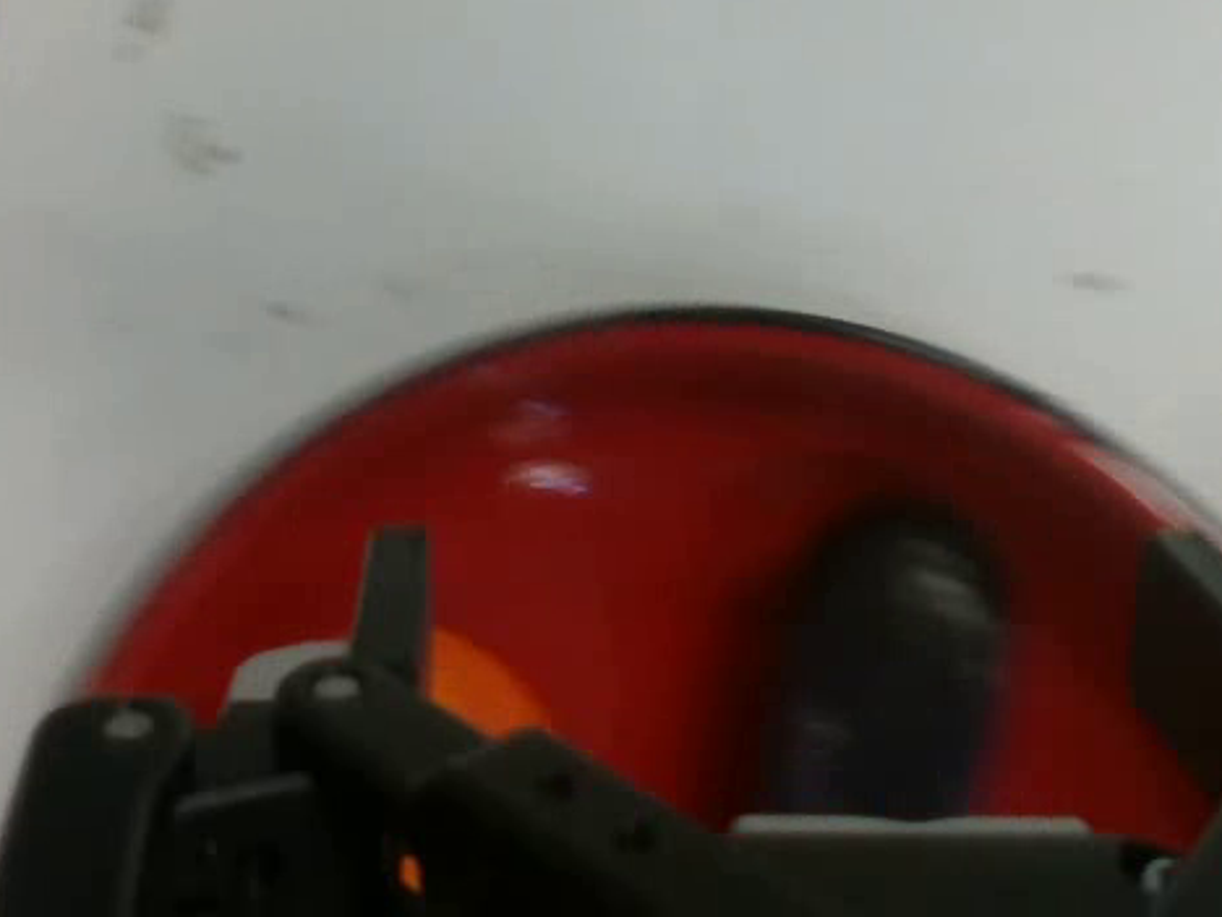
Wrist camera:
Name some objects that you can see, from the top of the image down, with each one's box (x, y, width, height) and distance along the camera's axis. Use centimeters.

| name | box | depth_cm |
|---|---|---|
| red plate | [94, 311, 1115, 535] | 31.2 |
| orange round object | [428, 627, 123, 110] | 27.6 |

